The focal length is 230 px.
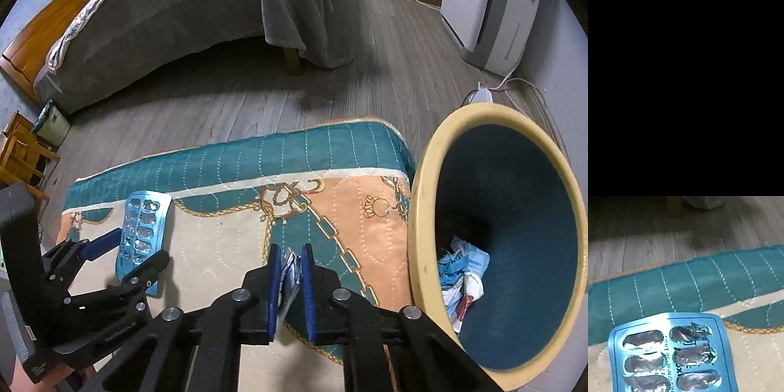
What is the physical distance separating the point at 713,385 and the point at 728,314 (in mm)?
48

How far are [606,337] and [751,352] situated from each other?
3.51 inches

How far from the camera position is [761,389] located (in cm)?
11.7

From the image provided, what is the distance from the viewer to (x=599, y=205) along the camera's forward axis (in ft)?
2.183

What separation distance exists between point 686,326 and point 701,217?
0.536 meters

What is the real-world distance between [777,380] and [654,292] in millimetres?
94

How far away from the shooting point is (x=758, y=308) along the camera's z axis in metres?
0.143

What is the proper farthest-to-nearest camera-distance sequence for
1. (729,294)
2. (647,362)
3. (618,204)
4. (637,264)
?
1. (618,204)
2. (637,264)
3. (729,294)
4. (647,362)

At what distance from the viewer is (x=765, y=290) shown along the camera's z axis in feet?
0.486

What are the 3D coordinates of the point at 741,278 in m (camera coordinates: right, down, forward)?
(0.038, -0.011, 0.151)

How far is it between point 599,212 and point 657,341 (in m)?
0.645

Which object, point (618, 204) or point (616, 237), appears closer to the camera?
point (616, 237)

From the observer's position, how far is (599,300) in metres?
0.144

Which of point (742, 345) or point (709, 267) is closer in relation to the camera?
point (742, 345)

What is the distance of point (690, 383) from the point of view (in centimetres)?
10.7

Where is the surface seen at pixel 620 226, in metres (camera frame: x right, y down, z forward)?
(-0.176, -0.191, 0.585)

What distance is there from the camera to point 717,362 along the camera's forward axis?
4.49 inches

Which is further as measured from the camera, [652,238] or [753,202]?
[753,202]

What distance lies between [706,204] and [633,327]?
1.817ft

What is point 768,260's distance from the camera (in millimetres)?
161

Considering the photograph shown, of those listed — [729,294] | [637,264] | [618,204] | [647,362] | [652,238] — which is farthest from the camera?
[618,204]

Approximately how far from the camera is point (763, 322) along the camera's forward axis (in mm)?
138

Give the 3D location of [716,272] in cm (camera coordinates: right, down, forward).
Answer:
(2.1, -1.5, 15.4)
